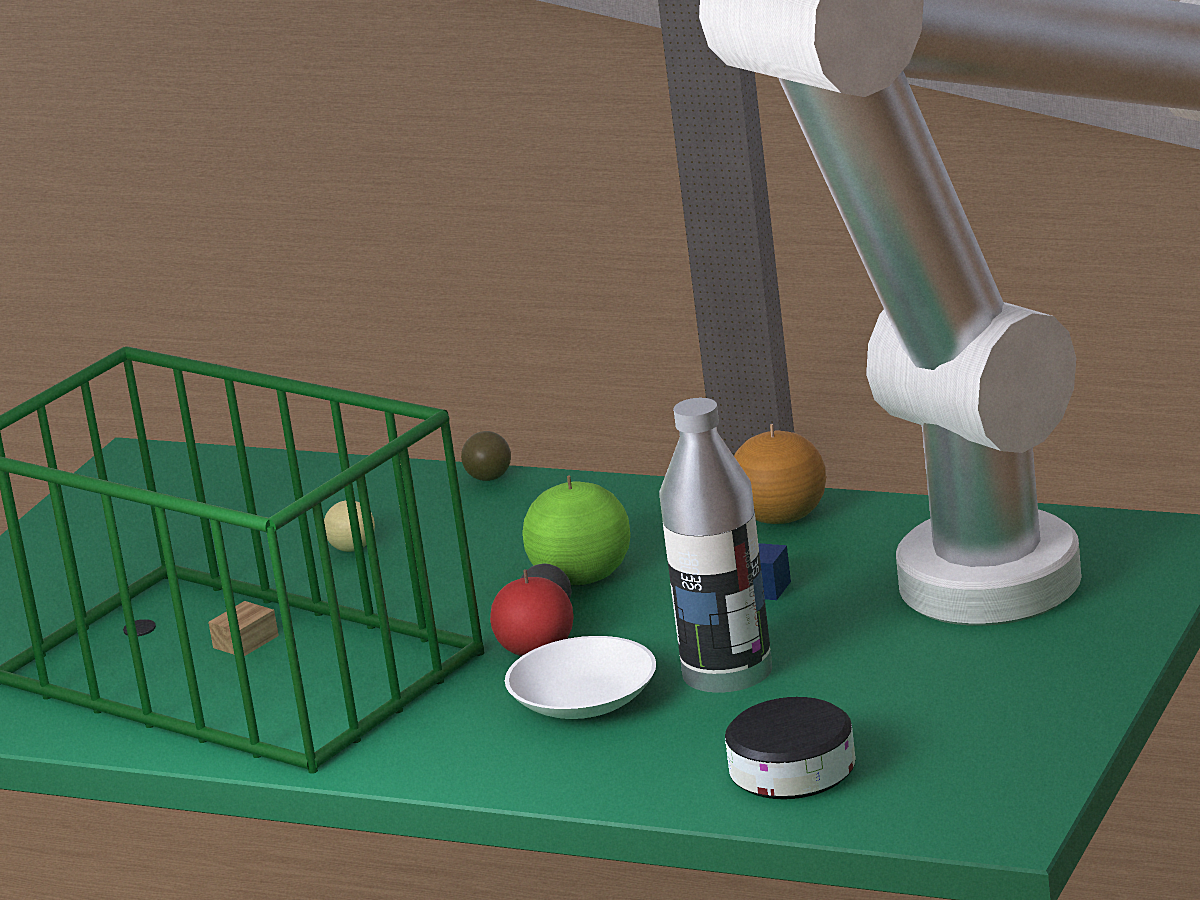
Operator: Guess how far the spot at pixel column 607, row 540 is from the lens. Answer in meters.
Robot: I'd say 2.82 m.
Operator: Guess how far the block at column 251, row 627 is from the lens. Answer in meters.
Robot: I'd say 2.82 m.
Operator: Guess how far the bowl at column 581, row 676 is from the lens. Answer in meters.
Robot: I'd say 2.72 m.
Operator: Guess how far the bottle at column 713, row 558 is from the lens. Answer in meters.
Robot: I'd say 2.64 m.
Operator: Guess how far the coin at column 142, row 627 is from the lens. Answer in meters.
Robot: I'd say 2.88 m.
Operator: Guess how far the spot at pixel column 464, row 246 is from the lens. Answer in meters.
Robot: I'd say 5.49 m.
